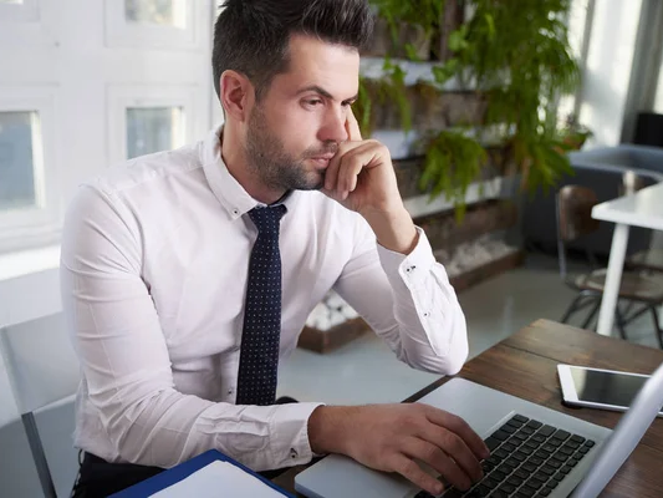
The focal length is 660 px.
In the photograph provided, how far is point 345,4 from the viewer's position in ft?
3.74

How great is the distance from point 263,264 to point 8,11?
112 centimetres

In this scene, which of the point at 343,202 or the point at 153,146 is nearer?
the point at 343,202

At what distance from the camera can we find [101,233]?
3.55 feet

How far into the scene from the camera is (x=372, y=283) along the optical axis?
139cm

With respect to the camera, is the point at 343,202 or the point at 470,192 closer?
the point at 343,202

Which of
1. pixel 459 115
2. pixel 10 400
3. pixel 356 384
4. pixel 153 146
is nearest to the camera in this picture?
pixel 10 400

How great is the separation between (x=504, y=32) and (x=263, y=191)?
2969 millimetres

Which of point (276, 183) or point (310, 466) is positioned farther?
point (276, 183)

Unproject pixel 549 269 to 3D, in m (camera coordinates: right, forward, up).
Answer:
(1.50, 4.60, -0.14)

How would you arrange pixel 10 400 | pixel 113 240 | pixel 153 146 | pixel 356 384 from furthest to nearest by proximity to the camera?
pixel 356 384 > pixel 153 146 > pixel 10 400 > pixel 113 240

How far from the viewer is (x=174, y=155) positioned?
128 centimetres

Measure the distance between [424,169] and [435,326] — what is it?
2.41 meters

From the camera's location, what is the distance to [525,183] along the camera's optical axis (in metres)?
4.41

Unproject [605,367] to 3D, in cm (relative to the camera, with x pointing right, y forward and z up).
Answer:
(50, 123, -22)

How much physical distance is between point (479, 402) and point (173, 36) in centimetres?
167

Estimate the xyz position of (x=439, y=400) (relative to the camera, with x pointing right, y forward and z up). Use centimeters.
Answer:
(17, 105, -24)

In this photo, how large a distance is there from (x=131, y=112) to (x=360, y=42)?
1207mm

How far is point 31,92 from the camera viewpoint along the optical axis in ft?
6.05

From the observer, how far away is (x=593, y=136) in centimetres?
635

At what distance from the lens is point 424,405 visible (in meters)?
0.88

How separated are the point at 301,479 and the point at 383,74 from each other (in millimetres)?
2670

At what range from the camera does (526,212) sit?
495cm
